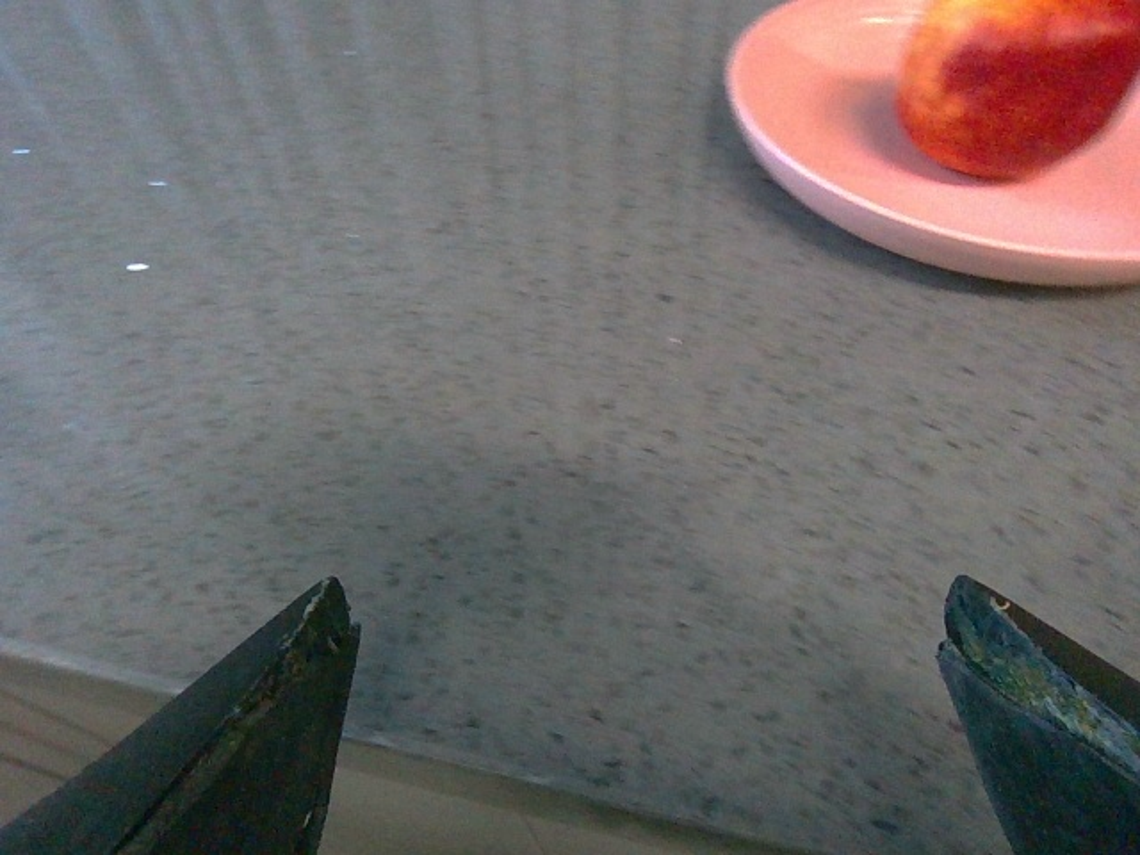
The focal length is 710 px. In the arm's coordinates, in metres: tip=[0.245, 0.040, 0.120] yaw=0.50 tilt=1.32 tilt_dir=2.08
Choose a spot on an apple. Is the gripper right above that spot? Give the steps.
Apple: pixel (1010, 84)
Where the gripper would land: (617, 734)
Gap right in the image: about 0.117 m
Gap up in the image: about 0.160 m
Image right, in the arm's axes = (cos(yaw), sin(yaw)) = (cos(0.50), sin(0.50)) = (0.878, 0.479)
Image up, in the arm's axes = (-sin(yaw), cos(yaw)) = (-0.479, 0.878)
Move = gap right * image right + gap up * image up = 0.117 * (0.878, 0.479) + 0.160 * (-0.479, 0.878) = (0.026, 0.197) m
Target = tip + move = (0.245, 0.040) + (0.026, 0.197) = (0.271, 0.237) m
Length of the move = sqrt(0.026^2 + 0.197^2) = 0.199 m
Lined up (within 0.02 m)? 0.199 >= 0.02, so no
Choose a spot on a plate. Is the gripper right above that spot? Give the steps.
Plate: pixel (845, 134)
Where the gripper would land: (617, 734)
Gap right in the image: about 0.090 m
Gap up in the image: about 0.206 m
Image right, in the arm's axes = (cos(yaw), sin(yaw)) = (cos(0.50), sin(0.50)) = (0.878, 0.479)
Image up, in the arm's axes = (-sin(yaw), cos(yaw)) = (-0.479, 0.878)
Move = gap right * image right + gap up * image up = 0.090 * (0.878, 0.479) + 0.206 * (-0.479, 0.878) = (-0.020, 0.224) m
Target = tip + move = (0.245, 0.040) + (-0.020, 0.224) = (0.225, 0.264) m
Length of the move = sqrt((-0.020)^2 + 0.224^2) = 0.225 m
Lined up (within 0.02 m)? 0.225 >= 0.02, so no
